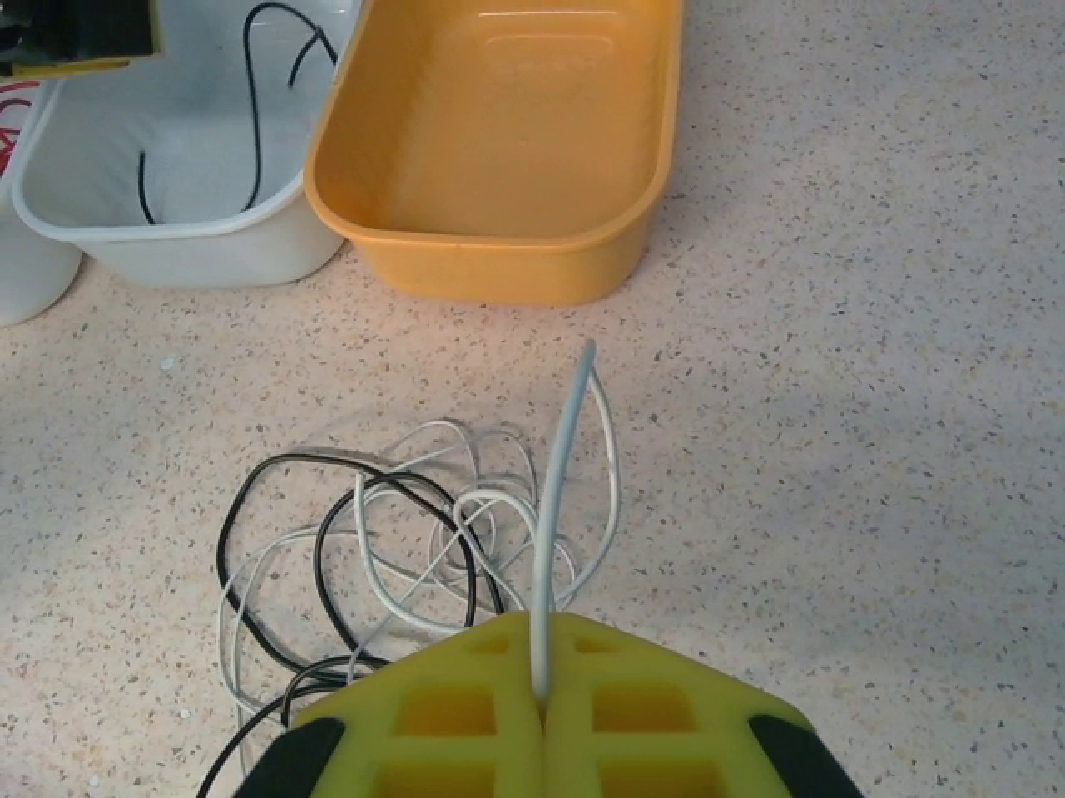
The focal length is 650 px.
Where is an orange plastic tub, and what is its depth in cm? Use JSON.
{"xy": [493, 145], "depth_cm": 37.1}
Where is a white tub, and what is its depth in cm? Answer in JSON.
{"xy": [175, 107], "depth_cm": 41.5}
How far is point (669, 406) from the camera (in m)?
0.293
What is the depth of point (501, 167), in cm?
36.3
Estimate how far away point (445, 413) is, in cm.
30.7
